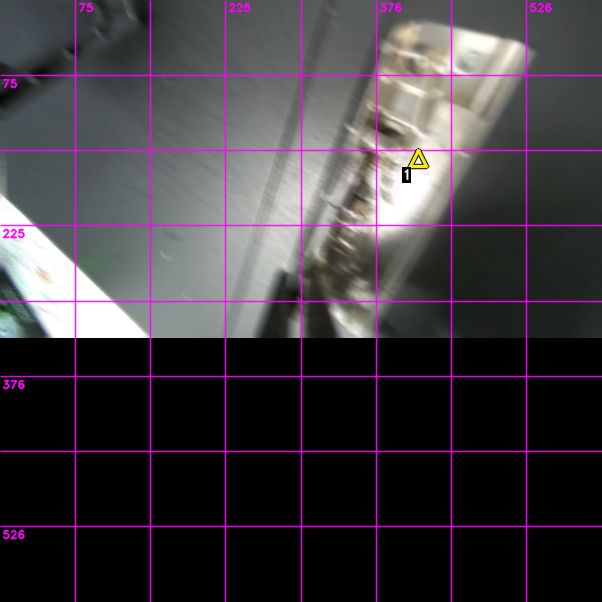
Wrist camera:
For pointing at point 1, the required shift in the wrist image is up.
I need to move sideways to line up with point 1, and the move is 0.04 metres to the right.
